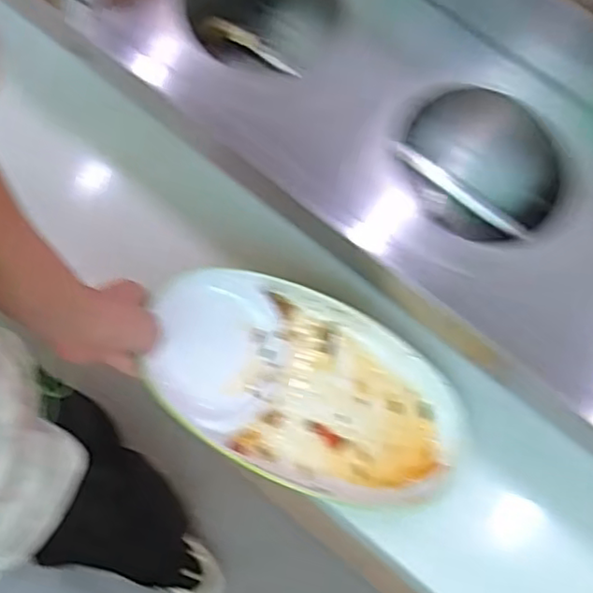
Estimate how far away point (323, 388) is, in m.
0.64
